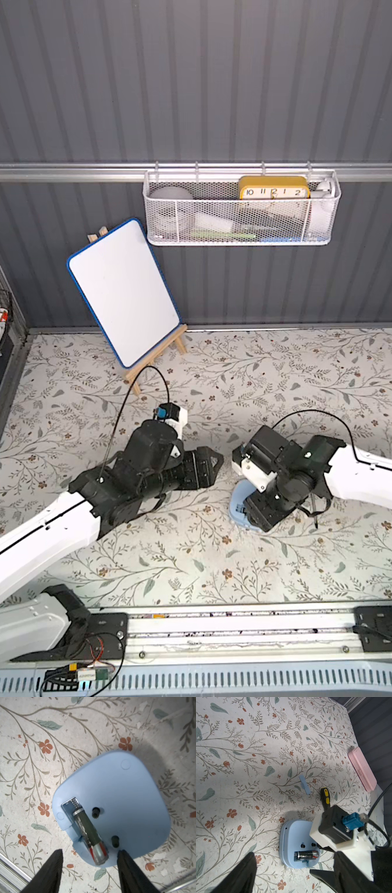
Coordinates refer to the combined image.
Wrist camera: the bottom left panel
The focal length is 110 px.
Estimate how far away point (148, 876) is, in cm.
15.0
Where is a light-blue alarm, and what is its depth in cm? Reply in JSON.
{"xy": [117, 792], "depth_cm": 8.6}
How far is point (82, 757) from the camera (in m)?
0.125
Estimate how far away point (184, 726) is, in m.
0.103
